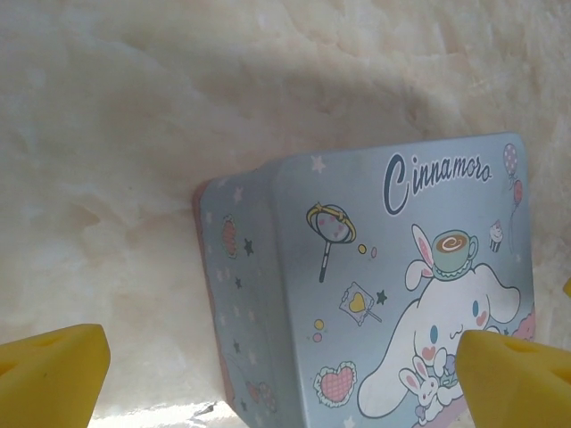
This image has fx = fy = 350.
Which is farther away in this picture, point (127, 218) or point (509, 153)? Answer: point (509, 153)
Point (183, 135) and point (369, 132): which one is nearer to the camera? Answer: point (183, 135)
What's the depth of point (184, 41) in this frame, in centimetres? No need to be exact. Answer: 17
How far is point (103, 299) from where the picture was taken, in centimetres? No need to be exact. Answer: 15
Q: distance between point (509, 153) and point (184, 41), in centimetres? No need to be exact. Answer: 18
